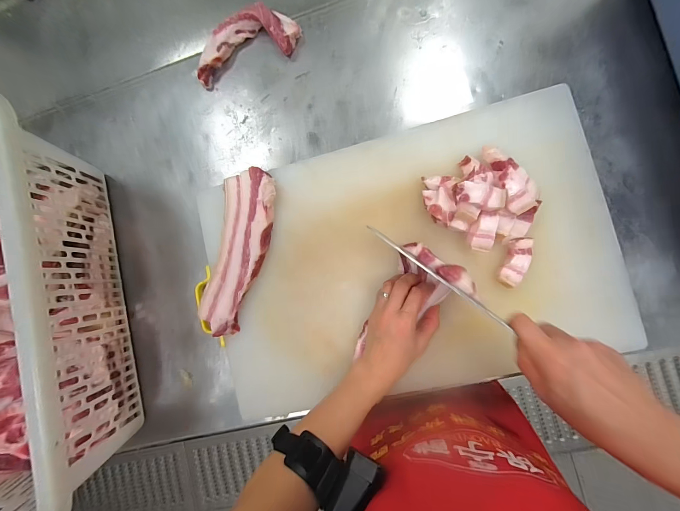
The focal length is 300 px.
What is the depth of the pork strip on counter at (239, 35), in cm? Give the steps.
Endpoints: (196, 71), (301, 28)
True size: about 17.5 cm
Apparent size = sqrt((301 - 196)^2 + (71 - 28)^2) = 113 px
Distance = focal length * true size / apparent size = 300 * 17.5 / 113 = 46.5 cm
